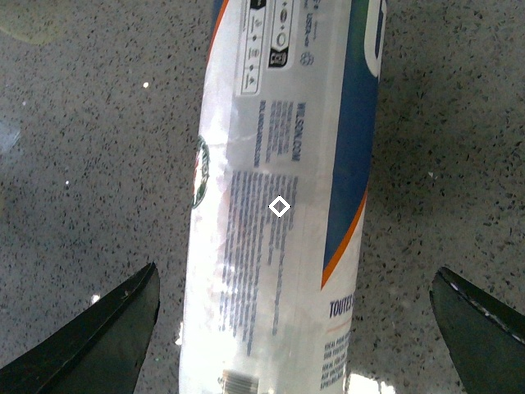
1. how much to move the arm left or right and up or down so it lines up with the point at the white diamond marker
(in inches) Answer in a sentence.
The in-plane displacement between the gripper axis and the point at the white diamond marker amounts to 0.1 inches left and 0.5 inches up.
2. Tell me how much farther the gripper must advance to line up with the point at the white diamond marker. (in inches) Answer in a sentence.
Along the tool axis, the point at the white diamond marker sits beyond the tool tip by 0.8 inches.
